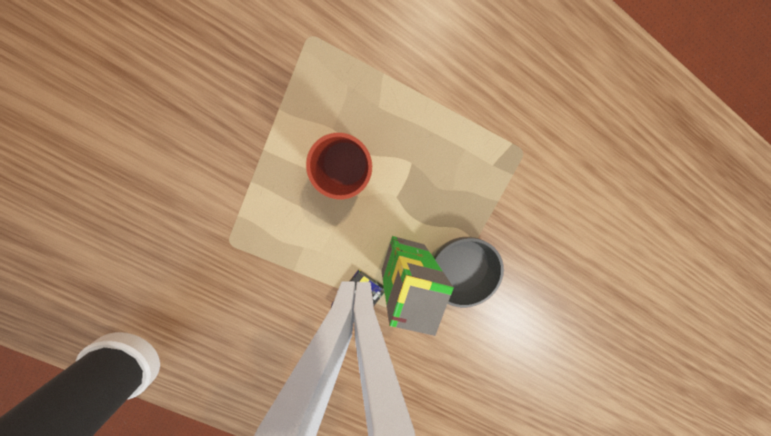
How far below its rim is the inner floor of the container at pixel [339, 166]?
8.0 centimeters
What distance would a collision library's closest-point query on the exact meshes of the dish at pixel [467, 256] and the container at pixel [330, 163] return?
12.6 centimeters
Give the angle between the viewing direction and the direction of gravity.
14°
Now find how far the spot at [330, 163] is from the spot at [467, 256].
21.6 centimeters
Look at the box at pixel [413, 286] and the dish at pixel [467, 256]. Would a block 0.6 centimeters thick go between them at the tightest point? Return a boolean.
True
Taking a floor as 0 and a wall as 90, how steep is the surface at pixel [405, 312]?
0°
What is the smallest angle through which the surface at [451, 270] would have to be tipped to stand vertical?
90°
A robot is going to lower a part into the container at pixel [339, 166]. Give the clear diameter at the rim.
5.5 centimeters
